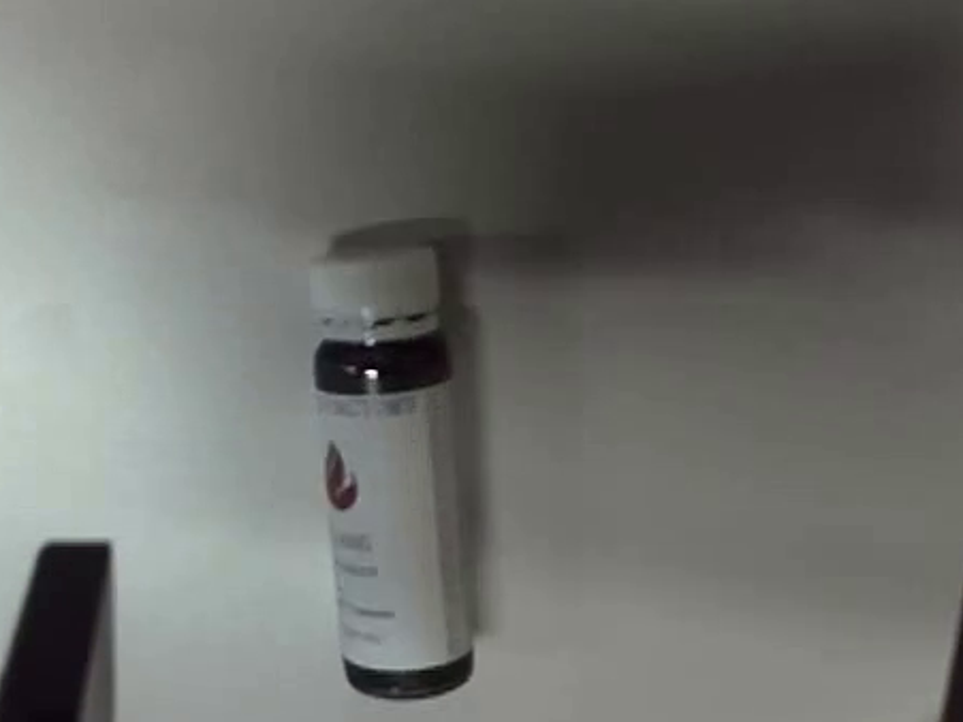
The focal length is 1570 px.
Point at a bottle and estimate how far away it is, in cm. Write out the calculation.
Position in the image: (387, 473)
Opposite edges: (374, 251), (406, 697)
Size in the image = sqrt((406 - 374)^2 + (697 - 251)^2) = 447 px
Physical size ≈ 7.8 cm
Distance = focal length * physical size / size in the image = 1570 * 7.8 / 447 = 27.4 cm
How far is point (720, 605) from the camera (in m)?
0.291
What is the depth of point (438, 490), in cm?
26.7
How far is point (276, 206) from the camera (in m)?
0.276
